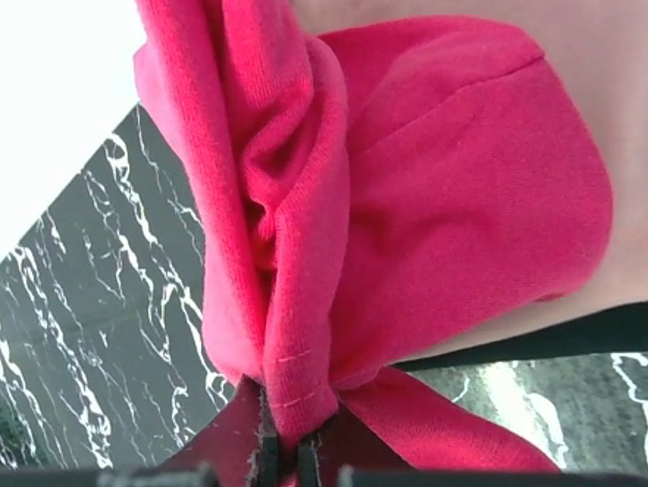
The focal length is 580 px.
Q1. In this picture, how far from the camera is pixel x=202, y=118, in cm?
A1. 10.1 cm

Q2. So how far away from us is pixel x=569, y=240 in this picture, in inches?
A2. 6.4 in

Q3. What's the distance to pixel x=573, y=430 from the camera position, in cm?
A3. 27.4 cm

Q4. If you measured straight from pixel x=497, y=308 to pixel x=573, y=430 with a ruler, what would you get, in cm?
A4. 15.4 cm

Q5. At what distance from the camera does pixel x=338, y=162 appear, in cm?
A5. 11.2 cm

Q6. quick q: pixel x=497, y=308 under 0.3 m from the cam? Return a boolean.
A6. true

